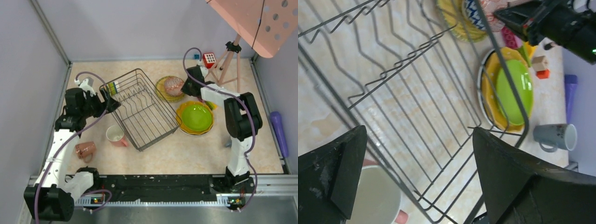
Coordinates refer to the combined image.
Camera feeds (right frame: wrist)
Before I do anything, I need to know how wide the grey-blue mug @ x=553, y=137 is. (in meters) 0.069 metres
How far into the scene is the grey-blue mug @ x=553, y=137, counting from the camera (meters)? 0.558 metres
